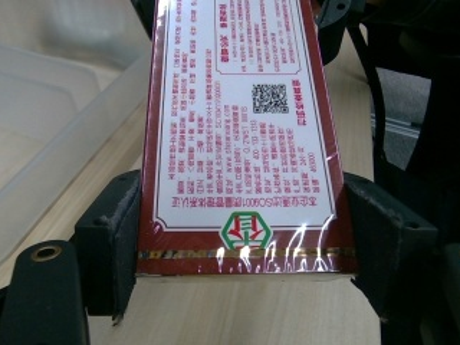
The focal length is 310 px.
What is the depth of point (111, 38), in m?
0.328
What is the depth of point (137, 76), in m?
0.261
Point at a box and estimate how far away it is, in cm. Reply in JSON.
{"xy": [246, 212], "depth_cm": 8.6}
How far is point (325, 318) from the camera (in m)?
0.181
